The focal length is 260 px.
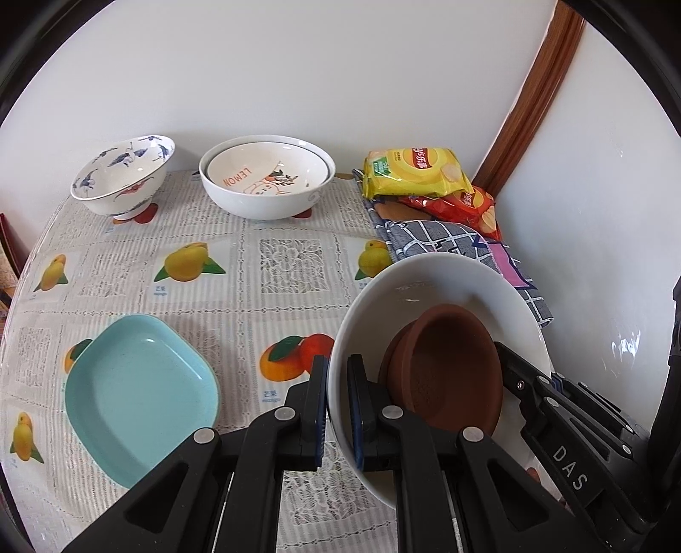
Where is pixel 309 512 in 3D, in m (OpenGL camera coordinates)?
(-0.024, -0.188, -0.170)

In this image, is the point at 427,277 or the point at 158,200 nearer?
the point at 427,277

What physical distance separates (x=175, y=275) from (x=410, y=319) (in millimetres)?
259

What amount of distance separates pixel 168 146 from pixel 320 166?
0.25m

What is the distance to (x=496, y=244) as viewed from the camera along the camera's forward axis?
1.307ft

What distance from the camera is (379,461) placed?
0.07 metres

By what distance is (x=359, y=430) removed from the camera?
7.3 centimetres

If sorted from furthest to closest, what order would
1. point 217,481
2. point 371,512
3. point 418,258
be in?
point 371,512
point 418,258
point 217,481

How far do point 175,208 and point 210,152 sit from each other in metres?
0.10

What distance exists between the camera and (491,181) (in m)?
0.53

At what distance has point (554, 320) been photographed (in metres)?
0.43

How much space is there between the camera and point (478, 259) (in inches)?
14.12

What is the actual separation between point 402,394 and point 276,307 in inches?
8.23

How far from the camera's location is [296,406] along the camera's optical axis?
0.08 m

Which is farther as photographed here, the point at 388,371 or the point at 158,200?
the point at 158,200

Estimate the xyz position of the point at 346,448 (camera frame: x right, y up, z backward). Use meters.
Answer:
(0.004, -0.053, -0.080)

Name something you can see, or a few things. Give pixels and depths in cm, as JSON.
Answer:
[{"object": "desk", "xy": [281, 268], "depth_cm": 30.7}, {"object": "teal plates", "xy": [136, 391], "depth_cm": 17.7}, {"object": "white bowl", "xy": [447, 289], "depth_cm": 13.1}]

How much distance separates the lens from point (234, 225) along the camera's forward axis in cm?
32.9
